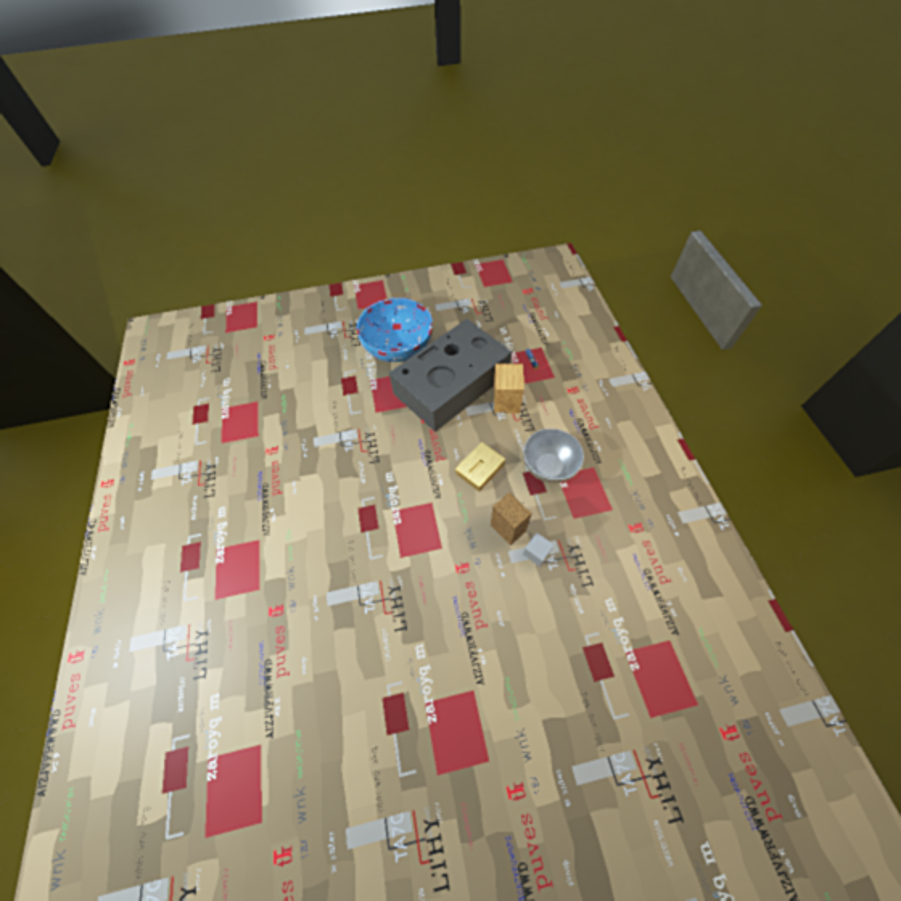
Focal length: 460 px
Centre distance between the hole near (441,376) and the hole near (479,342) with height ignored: 4 in
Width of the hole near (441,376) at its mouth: 2 in
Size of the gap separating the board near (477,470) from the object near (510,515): 2 in
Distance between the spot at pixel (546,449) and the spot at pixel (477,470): 5 in
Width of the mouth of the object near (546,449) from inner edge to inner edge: 3 in
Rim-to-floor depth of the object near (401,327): 2 in
